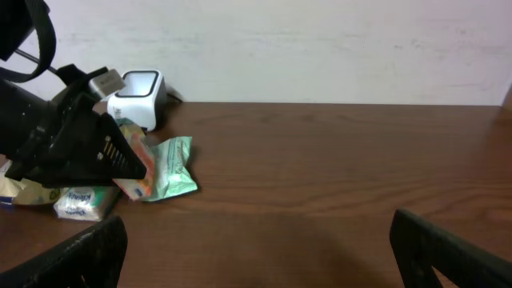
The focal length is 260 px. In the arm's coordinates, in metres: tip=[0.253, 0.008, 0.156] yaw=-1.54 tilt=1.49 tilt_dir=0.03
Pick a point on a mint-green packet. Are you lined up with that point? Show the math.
Mint-green packet: pixel (174, 183)
Where the gripper would land if lowered straight down: below the image
Error right in the image ≈ -0.103 m
Error up in the image ≈ 0.195 m
Image right, in the arm's axes = (cos(yaw), sin(yaw)) = (cos(-1.54), sin(-1.54)) = (0.031, -1.000)
Image up, in the arm's axes = (-sin(yaw), cos(yaw)) = (1.000, 0.031)
Move = error right × image right + error up × image up = -0.103 × (0.031, -1.000) + 0.195 × (1.000, 0.031) = (0.192, 0.109) m
Target = tip + move = (0.253, 0.008) + (0.192, 0.109) = (0.445, 0.117) m
Distance to move = √(0.192² + 0.109²) = 0.221 m
Lined up (within 0.02 m)? 0.221 ≥ 0.02, so no
